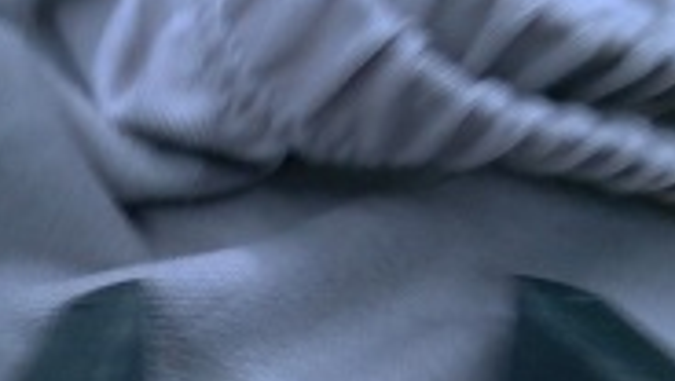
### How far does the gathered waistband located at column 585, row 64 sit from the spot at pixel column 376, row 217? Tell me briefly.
Close to 3 centimetres.

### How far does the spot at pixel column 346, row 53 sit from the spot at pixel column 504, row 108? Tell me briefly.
Close to 2 centimetres.

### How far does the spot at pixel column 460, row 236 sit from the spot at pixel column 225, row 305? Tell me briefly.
Close to 3 centimetres.

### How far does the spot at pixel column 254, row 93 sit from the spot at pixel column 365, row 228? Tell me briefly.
Close to 2 centimetres.

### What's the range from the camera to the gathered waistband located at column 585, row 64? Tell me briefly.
Somewhere near 10 centimetres.

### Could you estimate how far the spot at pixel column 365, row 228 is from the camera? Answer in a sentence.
It's about 11 centimetres away.

